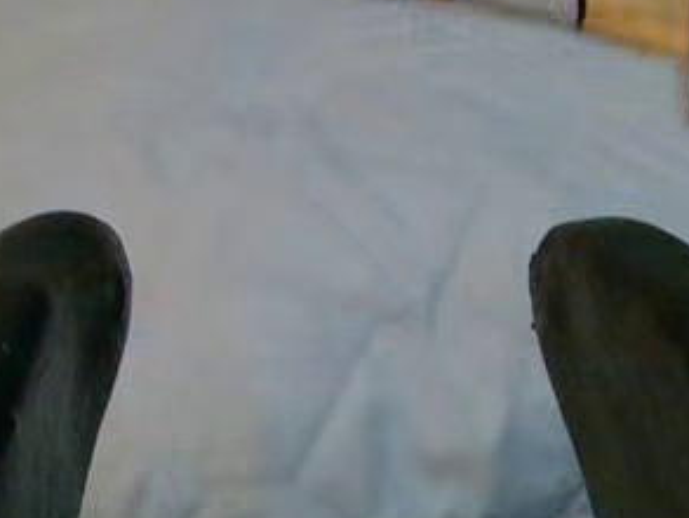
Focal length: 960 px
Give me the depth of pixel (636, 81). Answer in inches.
22.7 in
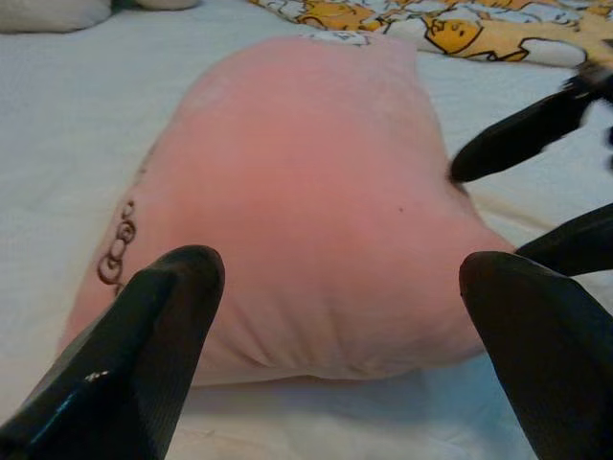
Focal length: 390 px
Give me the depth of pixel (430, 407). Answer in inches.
9.5 in
